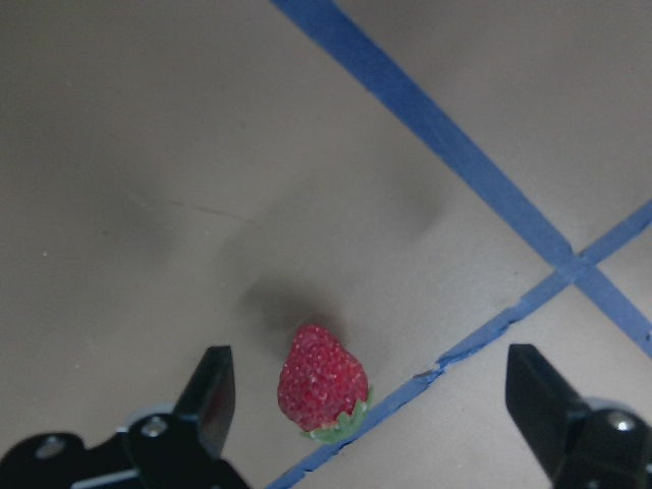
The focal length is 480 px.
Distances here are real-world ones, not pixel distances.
The distance of point (82, 44) from point (2, 204) is about 2.2 inches.
The range from the camera to point (82, 44) is 4.6 inches.
From the lens, point (436, 327) is about 7.1 inches away.
